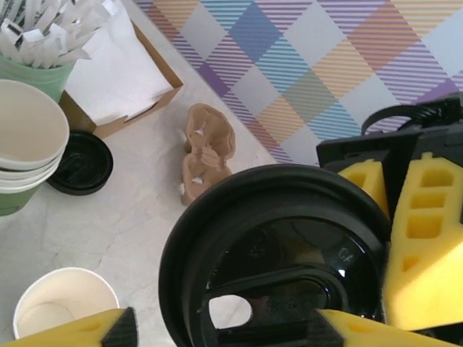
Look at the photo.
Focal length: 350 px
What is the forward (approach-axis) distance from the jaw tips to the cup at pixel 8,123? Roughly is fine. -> About 10 inches
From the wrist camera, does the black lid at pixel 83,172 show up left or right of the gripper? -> Left
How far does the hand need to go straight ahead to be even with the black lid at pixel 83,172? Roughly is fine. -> About 14 inches
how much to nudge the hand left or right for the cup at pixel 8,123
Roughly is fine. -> Left 8 inches
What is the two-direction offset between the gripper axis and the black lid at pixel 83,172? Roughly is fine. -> Left 7 inches and down 4 inches
